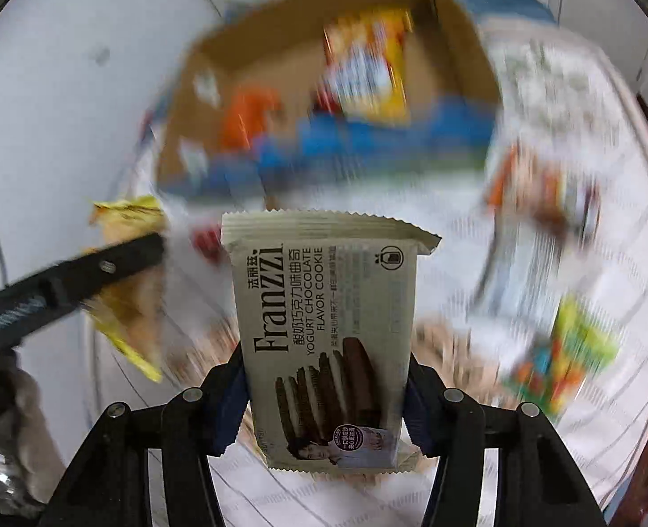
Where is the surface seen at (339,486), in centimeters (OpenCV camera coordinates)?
(1.7, 23.1, 21.8)

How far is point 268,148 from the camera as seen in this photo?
217mm

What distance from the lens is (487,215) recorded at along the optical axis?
220 millimetres

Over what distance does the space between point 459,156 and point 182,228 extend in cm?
36.1

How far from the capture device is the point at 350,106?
27.4 cm

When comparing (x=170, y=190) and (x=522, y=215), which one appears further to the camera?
(x=170, y=190)

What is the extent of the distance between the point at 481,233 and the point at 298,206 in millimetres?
199

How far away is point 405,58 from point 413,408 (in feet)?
1.21

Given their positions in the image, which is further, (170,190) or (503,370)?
(170,190)

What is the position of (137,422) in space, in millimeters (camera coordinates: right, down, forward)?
(-59, 50, 62)

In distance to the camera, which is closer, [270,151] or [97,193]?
[270,151]

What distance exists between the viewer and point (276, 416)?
96 mm

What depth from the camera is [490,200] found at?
0.723 feet

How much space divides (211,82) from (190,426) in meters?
0.46

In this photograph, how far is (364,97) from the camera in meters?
0.27

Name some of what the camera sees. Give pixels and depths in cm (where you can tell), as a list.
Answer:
- cookie pack (324,332): 9.1 cm
- open cardboard box (463,34)

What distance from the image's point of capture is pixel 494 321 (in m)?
0.20

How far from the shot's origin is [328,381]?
92 mm
